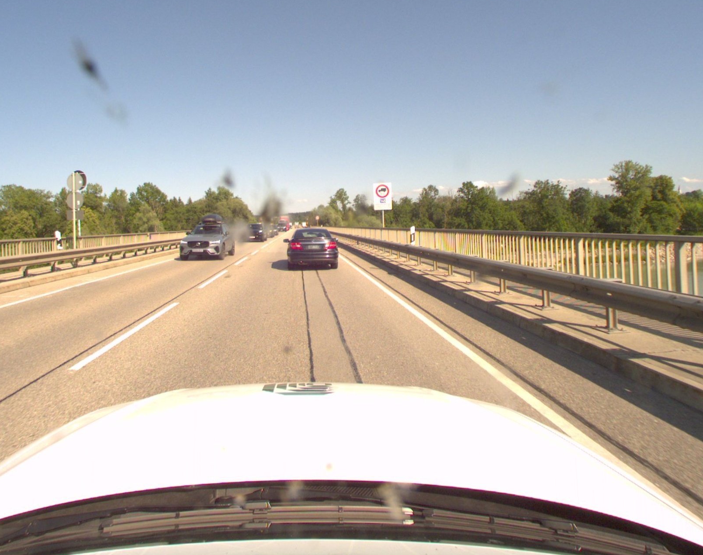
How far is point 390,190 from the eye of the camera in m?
24.5

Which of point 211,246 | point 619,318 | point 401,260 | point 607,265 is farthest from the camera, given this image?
point 211,246

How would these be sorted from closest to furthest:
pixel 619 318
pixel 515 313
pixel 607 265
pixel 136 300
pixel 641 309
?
1. pixel 641 309
2. pixel 619 318
3. pixel 515 313
4. pixel 607 265
5. pixel 136 300

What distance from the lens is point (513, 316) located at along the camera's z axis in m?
6.71

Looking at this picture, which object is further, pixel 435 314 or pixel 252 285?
pixel 252 285

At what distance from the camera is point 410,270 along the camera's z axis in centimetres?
1259

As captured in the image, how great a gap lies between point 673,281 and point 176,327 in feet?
22.3

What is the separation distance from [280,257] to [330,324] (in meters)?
14.1

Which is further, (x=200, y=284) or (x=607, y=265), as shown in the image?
(x=200, y=284)

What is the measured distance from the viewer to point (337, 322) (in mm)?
6888

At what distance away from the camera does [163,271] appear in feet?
45.7

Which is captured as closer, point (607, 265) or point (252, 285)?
point (607, 265)

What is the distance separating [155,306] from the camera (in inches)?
308

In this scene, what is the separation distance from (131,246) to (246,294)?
10502 millimetres

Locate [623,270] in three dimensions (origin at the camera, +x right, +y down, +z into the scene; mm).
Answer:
(3982, -148, 7038)

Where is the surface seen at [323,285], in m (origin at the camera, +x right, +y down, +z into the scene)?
(-0.76, 0.19, 10.75)

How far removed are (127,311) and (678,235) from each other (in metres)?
8.40

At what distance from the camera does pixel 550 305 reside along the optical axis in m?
7.09

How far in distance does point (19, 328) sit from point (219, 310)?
3.10 meters

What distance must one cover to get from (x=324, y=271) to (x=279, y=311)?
649 centimetres

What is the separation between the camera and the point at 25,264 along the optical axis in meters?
10.00

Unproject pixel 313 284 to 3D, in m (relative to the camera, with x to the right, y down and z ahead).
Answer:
(-1.05, 0.17, 10.87)

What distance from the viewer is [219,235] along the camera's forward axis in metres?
18.7
